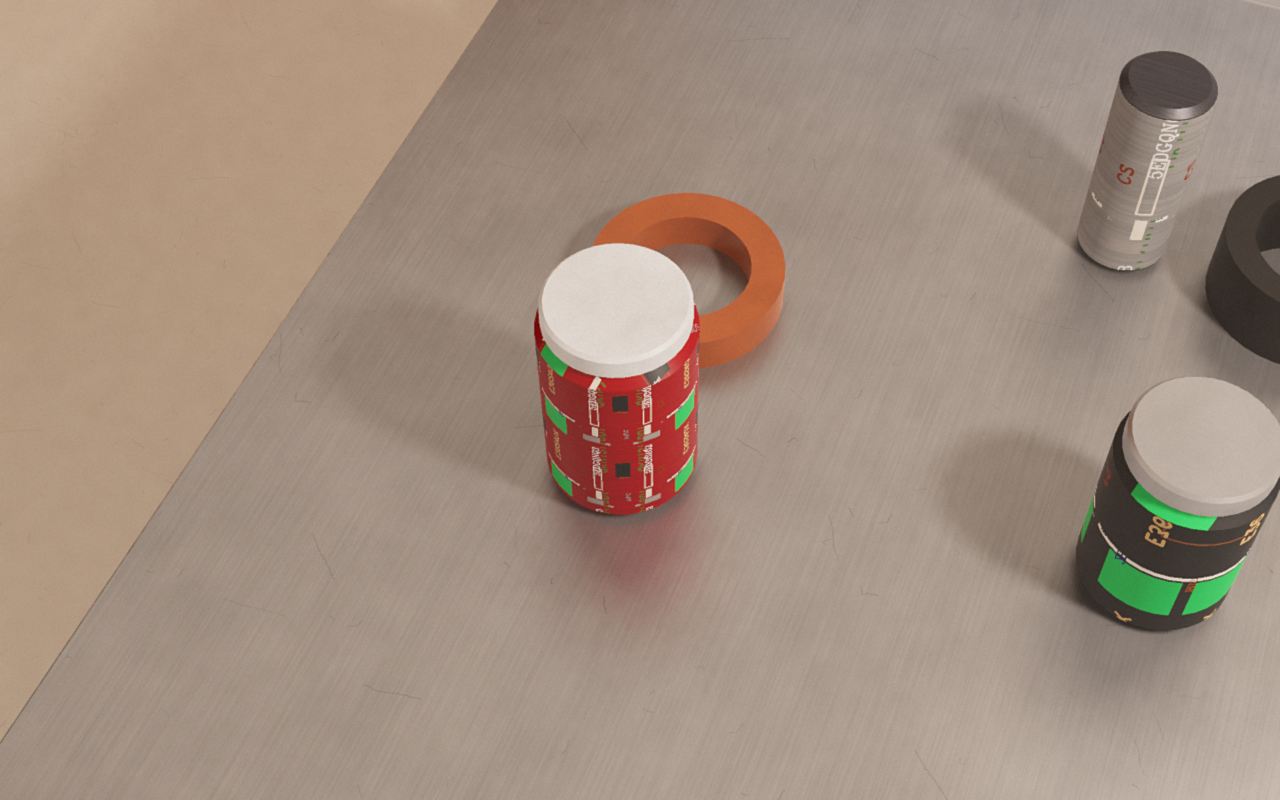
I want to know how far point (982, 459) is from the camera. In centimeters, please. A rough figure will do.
98 centimetres
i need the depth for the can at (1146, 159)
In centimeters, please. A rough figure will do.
98 centimetres
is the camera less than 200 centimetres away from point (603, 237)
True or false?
true
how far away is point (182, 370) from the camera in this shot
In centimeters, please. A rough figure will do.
182 centimetres
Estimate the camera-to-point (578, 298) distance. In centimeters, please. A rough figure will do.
87 centimetres
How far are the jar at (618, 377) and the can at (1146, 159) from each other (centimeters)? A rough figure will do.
34 centimetres
